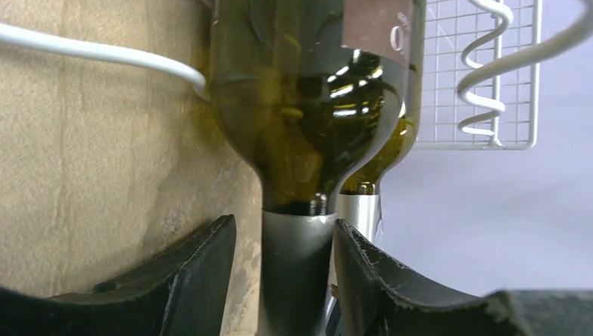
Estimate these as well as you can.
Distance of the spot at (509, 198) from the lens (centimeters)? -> around 42.3 cm
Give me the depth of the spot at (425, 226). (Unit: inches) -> around 19.4 in
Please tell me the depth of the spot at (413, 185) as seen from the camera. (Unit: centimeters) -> around 46.9 cm
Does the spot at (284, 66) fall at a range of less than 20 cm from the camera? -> yes
